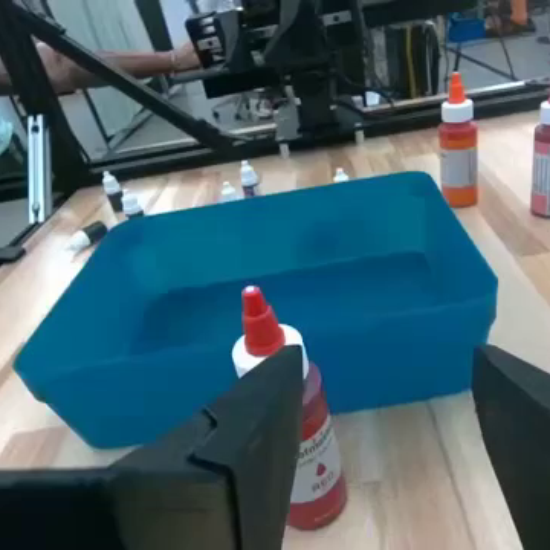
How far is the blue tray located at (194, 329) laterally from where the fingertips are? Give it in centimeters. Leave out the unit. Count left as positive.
+11.8
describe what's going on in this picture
a robot gripper's dark jaws are around a red bottle with a white and red cap, which stands in front of an empty blue tray on a wooden tabletop. more bottles, some small with white caps and some larger with orange or red contents, sit around the tray. behind the table there's a black frame with equipment and part of a person's arm.
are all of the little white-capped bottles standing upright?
no, one's lying down
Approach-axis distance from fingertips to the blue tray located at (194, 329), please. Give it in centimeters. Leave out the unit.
24.0
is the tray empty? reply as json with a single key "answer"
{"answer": "yes"}
